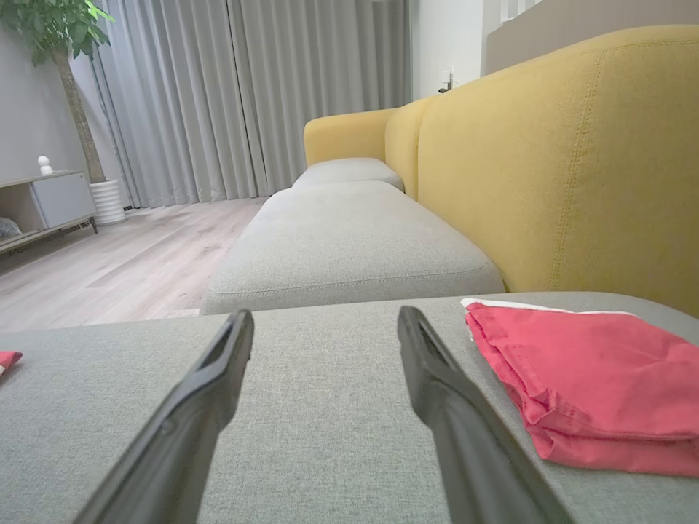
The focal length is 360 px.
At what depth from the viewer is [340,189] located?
1344 mm

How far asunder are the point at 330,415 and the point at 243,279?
43.4 cm

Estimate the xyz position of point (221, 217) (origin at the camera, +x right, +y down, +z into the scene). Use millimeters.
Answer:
(-1026, -353, 2844)

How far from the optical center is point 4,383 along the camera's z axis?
0.314m

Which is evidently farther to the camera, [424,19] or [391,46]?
[391,46]

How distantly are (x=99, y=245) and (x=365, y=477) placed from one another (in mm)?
2747

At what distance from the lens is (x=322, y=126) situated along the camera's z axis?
2.760 meters

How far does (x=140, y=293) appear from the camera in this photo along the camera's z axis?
148.7 cm

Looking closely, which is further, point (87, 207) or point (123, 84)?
point (123, 84)

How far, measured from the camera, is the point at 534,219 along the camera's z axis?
23.77 inches

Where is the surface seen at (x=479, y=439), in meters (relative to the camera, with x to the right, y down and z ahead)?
(0.024, 0.033, 0.065)

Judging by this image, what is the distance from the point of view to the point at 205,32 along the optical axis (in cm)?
321.1

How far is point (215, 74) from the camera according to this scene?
3316 mm

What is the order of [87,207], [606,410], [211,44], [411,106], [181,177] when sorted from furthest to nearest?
[181,177] > [211,44] > [87,207] > [411,106] > [606,410]

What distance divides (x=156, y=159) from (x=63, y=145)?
83.2cm

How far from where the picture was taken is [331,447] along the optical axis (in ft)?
0.750

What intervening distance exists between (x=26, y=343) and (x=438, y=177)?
1116 mm

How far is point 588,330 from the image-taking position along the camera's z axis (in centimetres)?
29.4

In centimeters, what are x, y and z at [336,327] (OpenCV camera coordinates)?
(-1.5, 7.3, 39.0)

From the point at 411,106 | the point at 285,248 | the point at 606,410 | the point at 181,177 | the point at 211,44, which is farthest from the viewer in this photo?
the point at 181,177

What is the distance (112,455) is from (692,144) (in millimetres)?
728

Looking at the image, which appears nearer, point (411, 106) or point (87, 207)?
point (411, 106)

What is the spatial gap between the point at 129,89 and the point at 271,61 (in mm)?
1370
